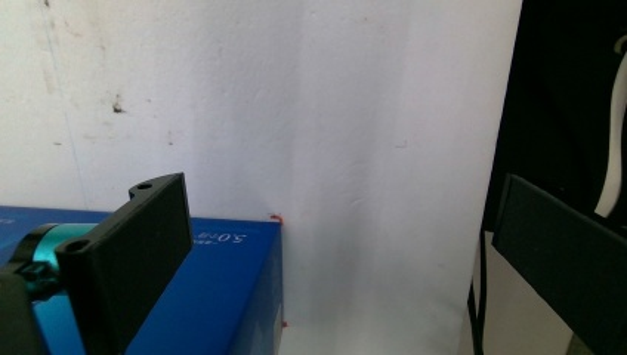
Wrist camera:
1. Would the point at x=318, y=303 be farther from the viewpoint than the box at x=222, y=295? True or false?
True.
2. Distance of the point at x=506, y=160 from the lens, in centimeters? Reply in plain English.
From the viewpoint of this photo, the point at x=506, y=160 is 30.2 centimeters away.
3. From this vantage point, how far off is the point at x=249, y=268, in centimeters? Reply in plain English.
The z-distance from the camera to the point at x=249, y=268 is 18.2 centimeters.
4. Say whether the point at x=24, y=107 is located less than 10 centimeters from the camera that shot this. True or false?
False.
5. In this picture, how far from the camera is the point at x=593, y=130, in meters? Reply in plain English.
In this image, the depth of the point at x=593, y=130 is roughly 0.275 meters.
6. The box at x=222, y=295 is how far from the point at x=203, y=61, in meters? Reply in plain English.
The point at x=203, y=61 and the box at x=222, y=295 sit about 0.146 meters from each other.
